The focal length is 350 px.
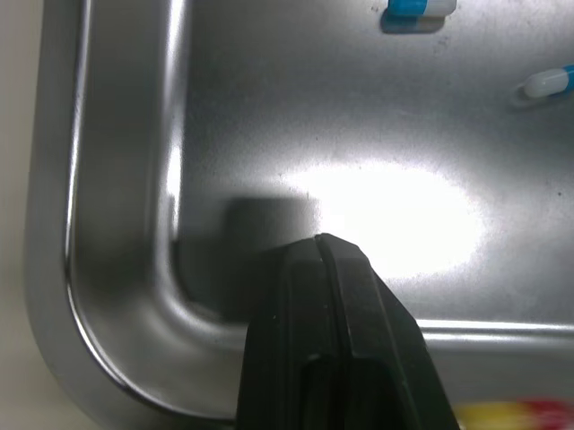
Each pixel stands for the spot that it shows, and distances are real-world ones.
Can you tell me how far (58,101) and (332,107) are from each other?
70mm

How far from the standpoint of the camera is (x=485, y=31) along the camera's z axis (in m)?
0.108

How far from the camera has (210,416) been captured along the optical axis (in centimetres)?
7.5

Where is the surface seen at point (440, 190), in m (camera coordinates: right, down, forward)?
(0.045, -0.008, 0.104)

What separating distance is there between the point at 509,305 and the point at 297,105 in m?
0.086

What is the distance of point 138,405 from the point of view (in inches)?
3.00

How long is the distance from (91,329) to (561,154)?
0.450 ft

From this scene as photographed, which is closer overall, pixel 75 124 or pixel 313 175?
pixel 75 124

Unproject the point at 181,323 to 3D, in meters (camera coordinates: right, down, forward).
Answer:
(-0.029, 0.029, 0.095)

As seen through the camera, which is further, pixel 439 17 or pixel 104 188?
pixel 439 17

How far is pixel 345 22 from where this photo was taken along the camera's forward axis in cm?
10.6

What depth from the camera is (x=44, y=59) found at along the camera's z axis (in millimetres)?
80

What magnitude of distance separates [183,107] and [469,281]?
98mm

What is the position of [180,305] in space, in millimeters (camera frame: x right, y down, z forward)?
(-29, 25, 97)

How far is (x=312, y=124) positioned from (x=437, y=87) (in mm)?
40

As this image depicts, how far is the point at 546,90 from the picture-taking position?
0.348 ft

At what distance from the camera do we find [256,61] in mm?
103

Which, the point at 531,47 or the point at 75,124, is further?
the point at 531,47

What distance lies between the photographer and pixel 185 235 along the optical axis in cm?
9.9

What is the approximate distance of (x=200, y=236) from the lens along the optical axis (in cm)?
9.9

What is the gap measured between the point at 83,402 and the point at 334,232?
2.88 inches
